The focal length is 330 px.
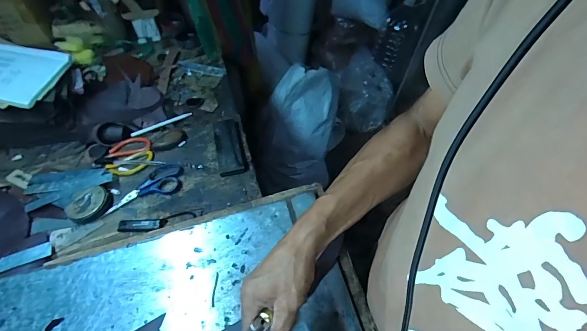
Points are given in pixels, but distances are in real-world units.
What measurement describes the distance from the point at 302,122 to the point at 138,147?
699 millimetres

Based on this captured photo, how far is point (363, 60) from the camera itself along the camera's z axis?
5.389 feet

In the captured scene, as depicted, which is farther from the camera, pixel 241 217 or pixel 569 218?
pixel 241 217

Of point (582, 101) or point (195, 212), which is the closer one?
point (582, 101)

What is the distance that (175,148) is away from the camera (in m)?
0.710

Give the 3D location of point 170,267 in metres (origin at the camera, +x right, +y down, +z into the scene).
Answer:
(-0.201, 0.167, 0.530)

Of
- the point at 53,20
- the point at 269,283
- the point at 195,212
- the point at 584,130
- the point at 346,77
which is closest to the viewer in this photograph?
the point at 584,130

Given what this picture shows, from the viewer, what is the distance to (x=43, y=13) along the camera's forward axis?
3.140 ft

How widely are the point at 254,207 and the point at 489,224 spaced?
0.406m

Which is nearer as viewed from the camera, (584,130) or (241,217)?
(584,130)

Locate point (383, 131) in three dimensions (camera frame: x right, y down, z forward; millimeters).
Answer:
(117, -44, 423)

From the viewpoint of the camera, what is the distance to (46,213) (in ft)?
2.065

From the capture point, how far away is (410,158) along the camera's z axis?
402 mm

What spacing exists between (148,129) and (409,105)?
138.5 cm

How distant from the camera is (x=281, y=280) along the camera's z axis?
0.347m

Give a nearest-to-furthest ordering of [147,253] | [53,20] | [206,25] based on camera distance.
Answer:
[147,253], [206,25], [53,20]

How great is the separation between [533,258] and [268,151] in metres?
1.136

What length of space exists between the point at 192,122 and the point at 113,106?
0.204m

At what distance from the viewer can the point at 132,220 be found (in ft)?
2.005

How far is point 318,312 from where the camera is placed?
46.4 centimetres

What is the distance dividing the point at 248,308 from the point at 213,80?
66.0 cm

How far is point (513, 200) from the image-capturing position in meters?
0.205

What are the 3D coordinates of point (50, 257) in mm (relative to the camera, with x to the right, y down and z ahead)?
(-427, 161, 571)
